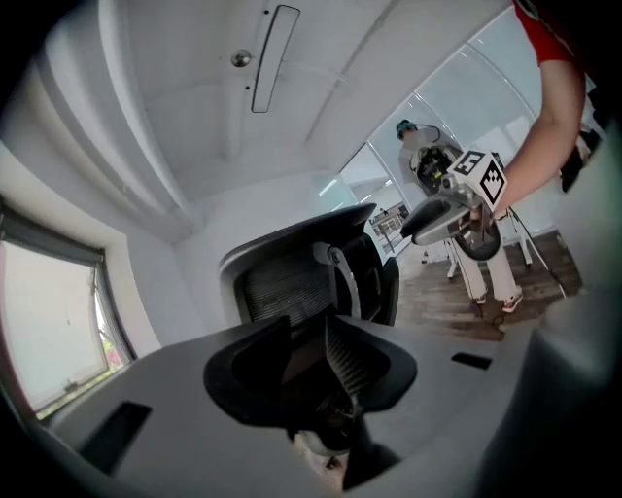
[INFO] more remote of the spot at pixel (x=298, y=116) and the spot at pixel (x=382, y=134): spot at pixel (x=298, y=116)
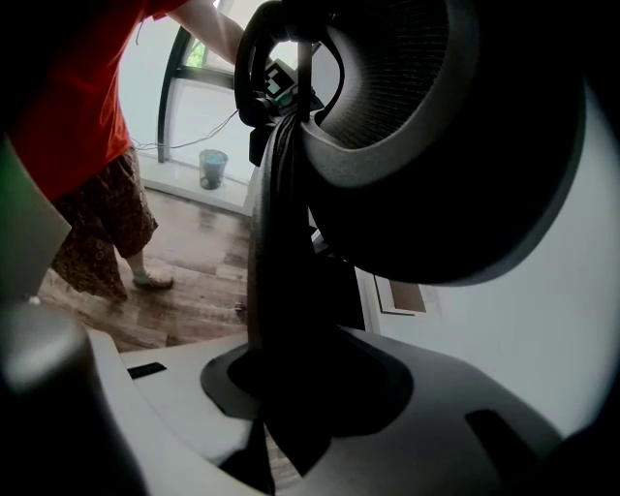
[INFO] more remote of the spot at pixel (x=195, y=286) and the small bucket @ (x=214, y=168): small bucket @ (x=214, y=168)
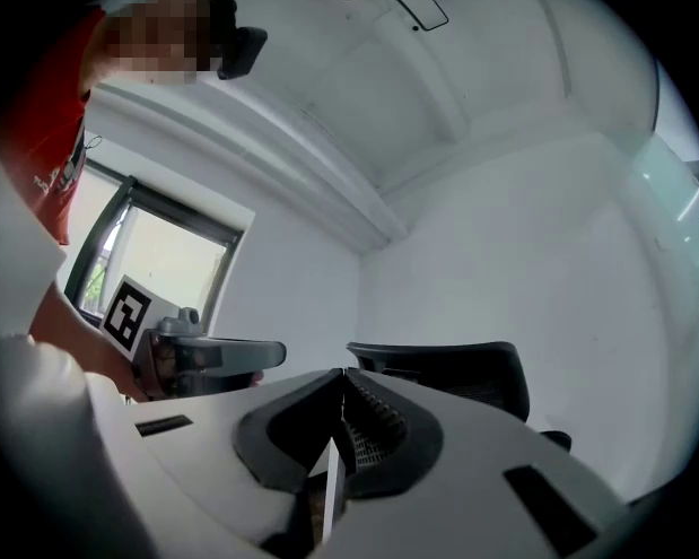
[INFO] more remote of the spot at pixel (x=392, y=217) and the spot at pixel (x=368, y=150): spot at pixel (x=368, y=150)
